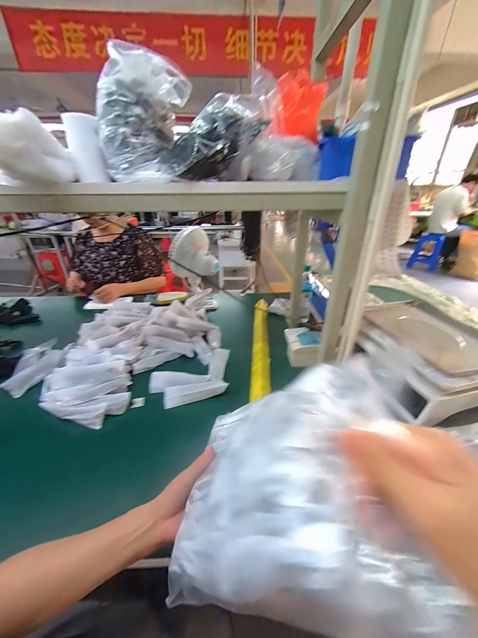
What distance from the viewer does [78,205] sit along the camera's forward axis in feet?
1.516

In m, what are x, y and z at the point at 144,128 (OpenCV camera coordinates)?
(-0.172, -0.347, 0.440)

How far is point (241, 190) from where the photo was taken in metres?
0.444

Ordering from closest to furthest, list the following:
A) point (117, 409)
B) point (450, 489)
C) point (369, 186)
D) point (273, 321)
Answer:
point (450, 489) → point (369, 186) → point (117, 409) → point (273, 321)

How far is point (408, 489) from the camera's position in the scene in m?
0.126

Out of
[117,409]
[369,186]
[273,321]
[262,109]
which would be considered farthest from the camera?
[273,321]

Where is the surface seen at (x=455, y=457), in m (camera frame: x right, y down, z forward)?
(0.112, 0.071, 0.125)

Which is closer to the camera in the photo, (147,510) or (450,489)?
(450,489)

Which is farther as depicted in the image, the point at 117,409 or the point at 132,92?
the point at 117,409

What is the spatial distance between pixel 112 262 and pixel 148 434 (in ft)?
2.899

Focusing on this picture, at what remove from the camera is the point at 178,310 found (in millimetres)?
922

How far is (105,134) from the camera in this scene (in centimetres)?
45.3

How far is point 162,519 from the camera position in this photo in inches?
12.23

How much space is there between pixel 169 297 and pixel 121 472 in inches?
27.74

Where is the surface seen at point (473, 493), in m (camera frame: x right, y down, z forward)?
(0.110, 0.082, 0.113)

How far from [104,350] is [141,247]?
0.745m

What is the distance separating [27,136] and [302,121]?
0.480 m

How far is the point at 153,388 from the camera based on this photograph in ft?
2.071

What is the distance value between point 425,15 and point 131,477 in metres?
1.143

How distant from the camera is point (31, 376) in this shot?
2.150 ft

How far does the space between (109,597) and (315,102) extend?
3.043ft

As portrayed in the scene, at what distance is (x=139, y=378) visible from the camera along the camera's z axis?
0.711 metres

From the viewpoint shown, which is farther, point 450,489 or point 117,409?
point 117,409
